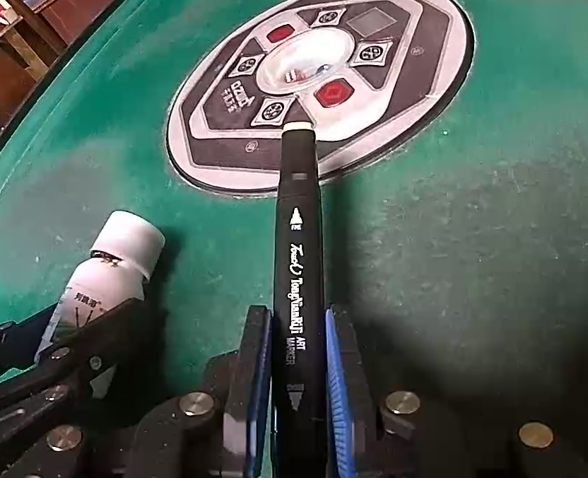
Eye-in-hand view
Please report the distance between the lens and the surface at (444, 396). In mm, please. Roughly 121 mm from the viewpoint.
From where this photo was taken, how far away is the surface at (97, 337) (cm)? The camera is 14.2 cm from the surface at (97, 337).
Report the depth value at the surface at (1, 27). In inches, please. I'd estimate 59.0 in.
